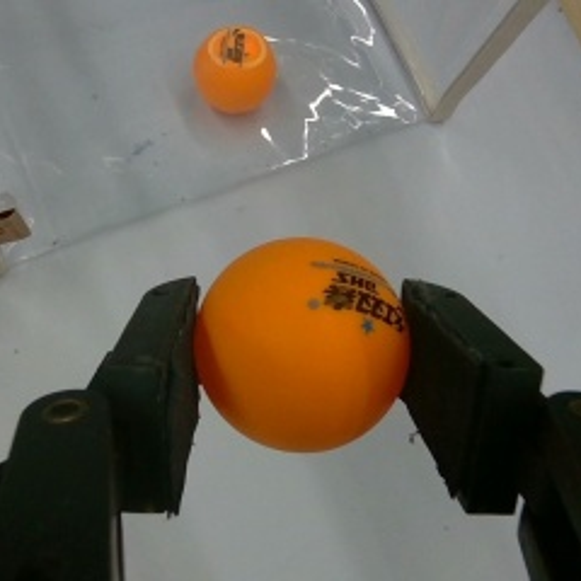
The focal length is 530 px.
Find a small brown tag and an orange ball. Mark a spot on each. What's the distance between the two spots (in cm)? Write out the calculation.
Small brown tag: pixel (1, 226), depth ≈ 20.3 cm
Orange ball: pixel (233, 64), depth ≈ 24.0 cm
Gap in the image plane ≈ 11.8 cm
Depth gap = 24.0 − 20.3 = 3.7 cm
Total distance = √(gap in the image plane² + depth gap²) = √(11.8² + 3.7²) = 12.4 cm
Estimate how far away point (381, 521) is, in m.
0.242
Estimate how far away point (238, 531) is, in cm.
23.4
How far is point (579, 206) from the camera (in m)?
0.287
